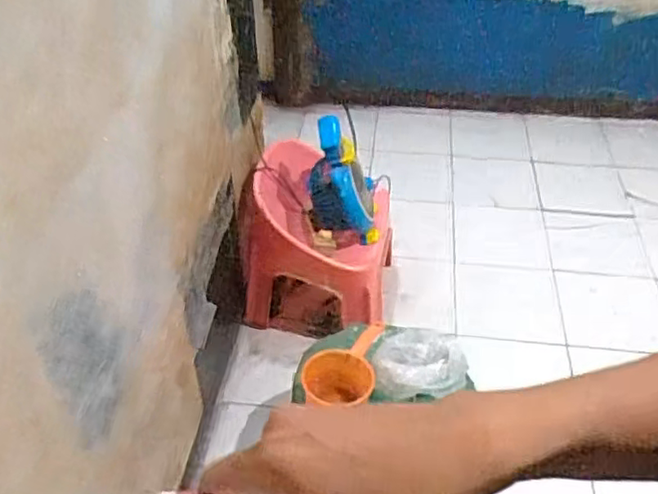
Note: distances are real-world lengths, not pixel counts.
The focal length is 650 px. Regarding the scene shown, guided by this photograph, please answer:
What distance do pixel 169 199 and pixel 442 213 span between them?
1.114 meters

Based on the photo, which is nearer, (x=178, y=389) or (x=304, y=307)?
(x=178, y=389)

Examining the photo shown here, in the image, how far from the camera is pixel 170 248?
3.788 feet

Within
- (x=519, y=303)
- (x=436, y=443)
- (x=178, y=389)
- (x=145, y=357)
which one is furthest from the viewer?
(x=519, y=303)

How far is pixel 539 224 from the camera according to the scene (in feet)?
6.620

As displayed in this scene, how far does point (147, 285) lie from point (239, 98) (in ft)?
1.865

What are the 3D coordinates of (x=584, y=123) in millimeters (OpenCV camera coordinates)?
(894, -432, 2287)

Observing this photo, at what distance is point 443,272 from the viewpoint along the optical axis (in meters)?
1.826

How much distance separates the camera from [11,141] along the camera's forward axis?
658 mm

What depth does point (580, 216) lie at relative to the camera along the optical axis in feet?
6.706

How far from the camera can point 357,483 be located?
0.263 meters

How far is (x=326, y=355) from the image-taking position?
1230 mm

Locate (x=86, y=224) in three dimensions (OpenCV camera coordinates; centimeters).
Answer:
(-31.7, -2.9, 83.7)

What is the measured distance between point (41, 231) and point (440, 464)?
602 mm

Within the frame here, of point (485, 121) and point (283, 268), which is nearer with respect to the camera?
point (283, 268)

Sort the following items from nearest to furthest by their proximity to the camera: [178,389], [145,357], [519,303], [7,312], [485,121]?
[7,312]
[145,357]
[178,389]
[519,303]
[485,121]

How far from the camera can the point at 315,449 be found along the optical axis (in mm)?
270

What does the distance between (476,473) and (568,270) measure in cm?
171.9

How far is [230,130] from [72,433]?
0.718 metres

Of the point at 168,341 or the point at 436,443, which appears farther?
the point at 168,341

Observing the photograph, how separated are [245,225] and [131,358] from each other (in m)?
0.519

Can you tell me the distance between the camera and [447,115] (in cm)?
222.0

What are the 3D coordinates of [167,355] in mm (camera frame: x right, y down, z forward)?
(-286, 191, 1134)
